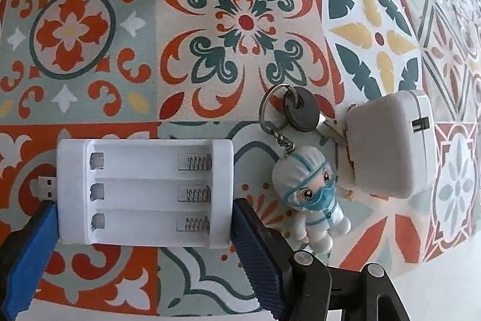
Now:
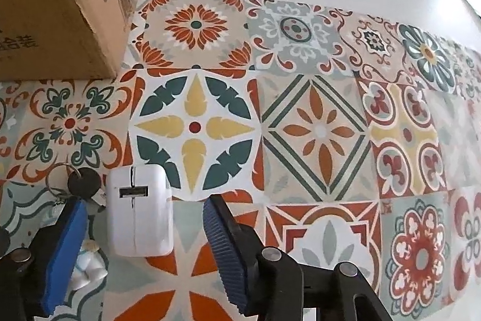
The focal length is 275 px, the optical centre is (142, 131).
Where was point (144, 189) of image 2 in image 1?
[426, 120]
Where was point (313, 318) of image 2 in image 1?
[449, 221]
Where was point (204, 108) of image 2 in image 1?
[380, 18]
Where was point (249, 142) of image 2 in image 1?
[415, 60]
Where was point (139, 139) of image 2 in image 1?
[338, 48]
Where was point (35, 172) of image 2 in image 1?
[216, 100]
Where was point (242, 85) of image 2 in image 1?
out of view
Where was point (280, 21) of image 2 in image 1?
out of view
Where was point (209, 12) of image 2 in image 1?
out of view
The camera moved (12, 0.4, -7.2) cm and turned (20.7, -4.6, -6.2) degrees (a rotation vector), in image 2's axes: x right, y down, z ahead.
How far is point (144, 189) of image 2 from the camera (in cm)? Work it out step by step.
In image 1: (426, 120)
Lens distortion: too large to triangulate
Depth by eye ≈ 12.5 cm
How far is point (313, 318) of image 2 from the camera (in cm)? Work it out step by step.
In image 1: (449, 221)
Lens distortion: too large to triangulate
Depth by eye ≈ 11.2 cm
